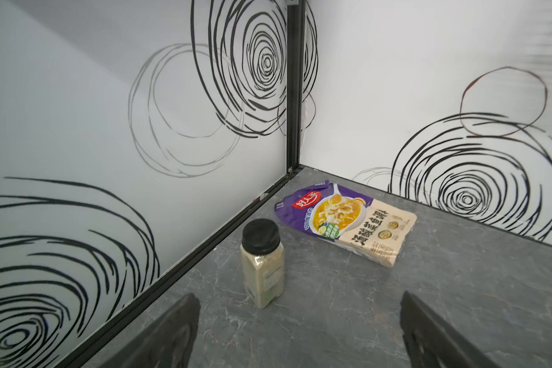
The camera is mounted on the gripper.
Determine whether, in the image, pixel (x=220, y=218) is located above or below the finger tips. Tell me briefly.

In the image, pixel (x=220, y=218) is above the finger tips.

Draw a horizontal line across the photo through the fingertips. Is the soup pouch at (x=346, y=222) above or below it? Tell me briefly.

The soup pouch at (x=346, y=222) appears above the fingertips in the photo.

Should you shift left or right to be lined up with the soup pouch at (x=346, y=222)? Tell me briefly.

The soup pouch at (x=346, y=222) lies to the gripper's right.

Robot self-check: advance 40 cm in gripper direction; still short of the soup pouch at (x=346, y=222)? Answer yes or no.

No.

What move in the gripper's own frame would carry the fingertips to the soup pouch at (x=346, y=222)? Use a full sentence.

It's 8.4 cm to the right, 15.1 cm down and 24.8 cm forward in the gripper's frame.

